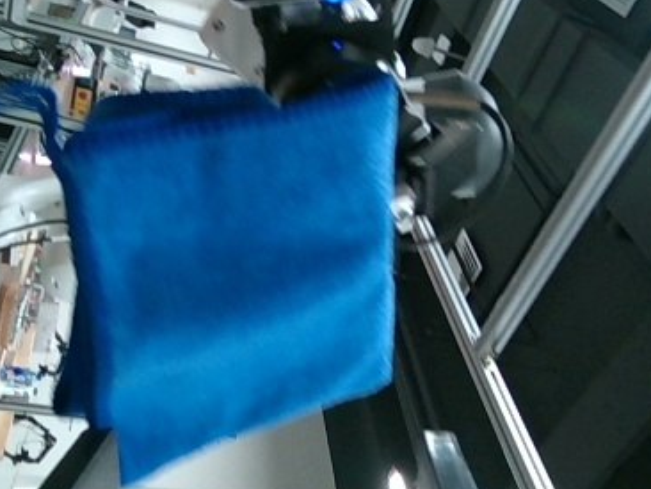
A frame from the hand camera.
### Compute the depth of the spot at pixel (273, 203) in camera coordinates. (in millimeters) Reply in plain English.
Measured from the camera, the spot at pixel (273, 203) is 209mm away.

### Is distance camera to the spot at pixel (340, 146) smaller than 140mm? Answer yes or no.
no

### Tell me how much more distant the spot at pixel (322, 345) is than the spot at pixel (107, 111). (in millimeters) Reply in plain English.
How much farther the spot at pixel (322, 345) is than the spot at pixel (107, 111) from the camera: 41mm.

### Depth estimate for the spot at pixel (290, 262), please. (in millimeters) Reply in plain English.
From the lens, the spot at pixel (290, 262) is about 217mm away.

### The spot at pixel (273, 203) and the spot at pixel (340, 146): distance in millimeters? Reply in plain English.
The actual distance between the spot at pixel (273, 203) and the spot at pixel (340, 146) is close to 29mm.

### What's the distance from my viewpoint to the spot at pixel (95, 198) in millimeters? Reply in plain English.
The spot at pixel (95, 198) lies at roughly 180mm from the camera.

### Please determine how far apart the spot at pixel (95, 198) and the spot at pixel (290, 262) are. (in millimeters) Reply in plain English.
In the real scene, the spot at pixel (95, 198) and the spot at pixel (290, 262) are separated by 64mm, point to point.

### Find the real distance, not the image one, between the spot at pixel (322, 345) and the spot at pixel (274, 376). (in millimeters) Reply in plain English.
Straight-line distance, the spot at pixel (322, 345) to the spot at pixel (274, 376): 19mm.

